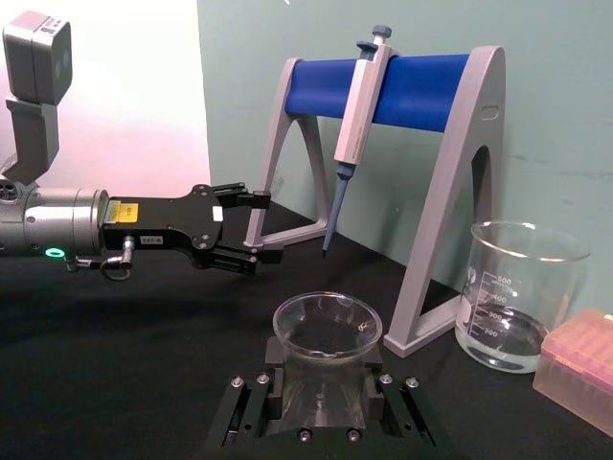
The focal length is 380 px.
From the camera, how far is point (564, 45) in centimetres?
33.4

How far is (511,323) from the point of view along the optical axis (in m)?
0.323

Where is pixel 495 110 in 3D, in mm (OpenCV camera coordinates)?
(165, -103, 323)

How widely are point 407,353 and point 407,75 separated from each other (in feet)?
0.872

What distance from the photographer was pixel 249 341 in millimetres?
370

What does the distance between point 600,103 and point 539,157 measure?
6.4cm

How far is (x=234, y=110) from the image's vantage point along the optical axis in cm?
88.7

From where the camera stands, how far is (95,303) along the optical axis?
0.427 meters

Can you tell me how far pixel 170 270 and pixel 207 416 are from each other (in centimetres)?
26.0

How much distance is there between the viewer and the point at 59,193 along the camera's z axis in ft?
0.975

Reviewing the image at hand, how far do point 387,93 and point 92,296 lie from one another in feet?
1.318

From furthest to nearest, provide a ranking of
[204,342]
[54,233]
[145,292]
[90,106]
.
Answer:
[90,106], [145,292], [204,342], [54,233]

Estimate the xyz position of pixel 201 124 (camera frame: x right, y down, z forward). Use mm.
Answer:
(-281, -291, 1030)

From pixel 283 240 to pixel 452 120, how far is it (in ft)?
1.103

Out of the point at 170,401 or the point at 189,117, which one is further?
the point at 189,117

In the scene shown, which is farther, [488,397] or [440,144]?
[440,144]

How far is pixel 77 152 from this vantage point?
2.985ft

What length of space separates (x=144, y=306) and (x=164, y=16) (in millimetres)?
779

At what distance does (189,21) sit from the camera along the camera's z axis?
92.8cm

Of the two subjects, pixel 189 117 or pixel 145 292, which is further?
pixel 189 117

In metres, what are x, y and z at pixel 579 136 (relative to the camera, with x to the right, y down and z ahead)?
(0.250, -0.085, 0.339)

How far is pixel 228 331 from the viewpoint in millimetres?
386

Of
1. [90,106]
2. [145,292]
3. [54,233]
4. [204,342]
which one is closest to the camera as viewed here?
[54,233]
